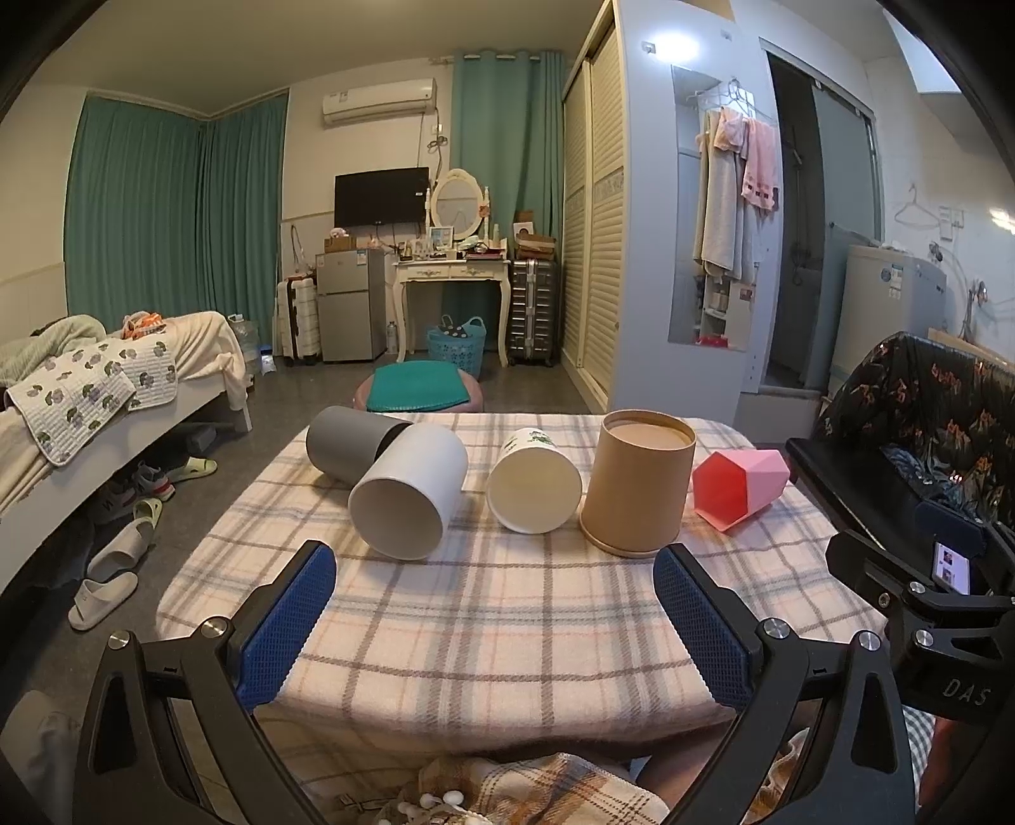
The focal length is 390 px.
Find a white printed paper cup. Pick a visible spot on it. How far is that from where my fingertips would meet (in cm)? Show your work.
Where the fingertips would meet: at (492, 536), depth ≈ 13.1 cm
White printed paper cup: at (533, 485), depth ≈ 28.7 cm
Forward = object depth − fingertip depth = 28.7 − 13.1 = 15.6 cm
Right of the fingertips ≈ 3.0 cm
Down from the fingertips ≈ 0.3 cm
Straight-line distance = √(forward² + right² + down²) = √(15.6² + 3.0² + 0.3²) = 15.9 cm
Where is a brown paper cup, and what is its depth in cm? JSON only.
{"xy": [632, 511], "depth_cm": 26.0}
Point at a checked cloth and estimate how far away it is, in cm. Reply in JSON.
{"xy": [491, 645], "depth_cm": 20.4}
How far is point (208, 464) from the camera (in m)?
1.27
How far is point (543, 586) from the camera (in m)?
0.25
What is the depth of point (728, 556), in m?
0.26
